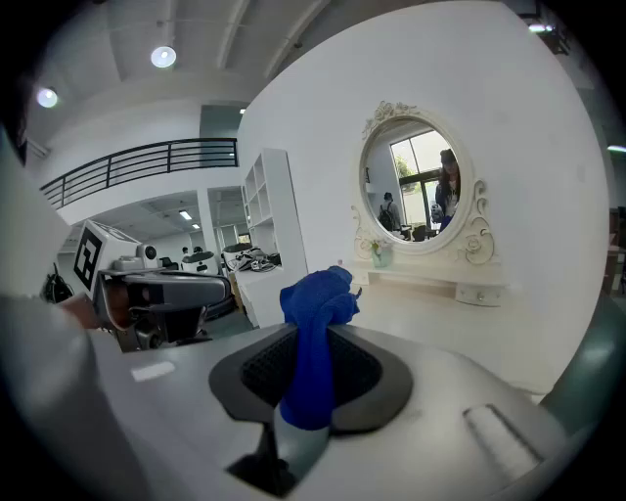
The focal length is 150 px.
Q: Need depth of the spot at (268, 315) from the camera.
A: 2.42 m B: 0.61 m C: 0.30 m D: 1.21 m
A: D
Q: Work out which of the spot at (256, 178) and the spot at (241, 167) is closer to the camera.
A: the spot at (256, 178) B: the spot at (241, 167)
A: A
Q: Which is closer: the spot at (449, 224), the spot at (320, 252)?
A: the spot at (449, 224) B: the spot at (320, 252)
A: A
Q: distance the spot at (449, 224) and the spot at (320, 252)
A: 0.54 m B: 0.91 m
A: B
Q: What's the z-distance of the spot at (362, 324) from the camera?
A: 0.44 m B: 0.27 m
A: A
